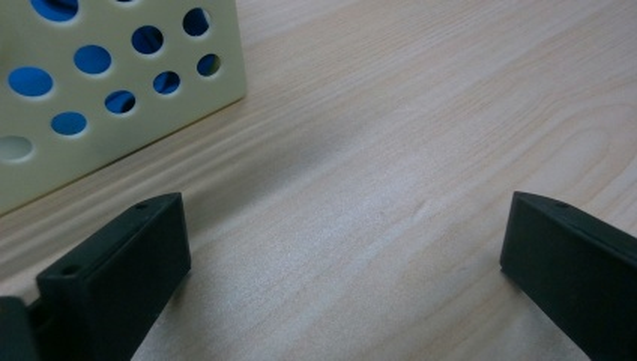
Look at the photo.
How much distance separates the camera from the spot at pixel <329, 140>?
roughly 12.3 cm
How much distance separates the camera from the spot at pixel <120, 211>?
roughly 10.4 cm
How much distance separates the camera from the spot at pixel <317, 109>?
roughly 13.2 cm
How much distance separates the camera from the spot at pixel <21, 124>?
roughly 8.8 cm
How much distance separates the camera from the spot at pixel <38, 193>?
roughly 10.5 cm
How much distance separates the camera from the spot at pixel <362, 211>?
roughly 10.7 cm
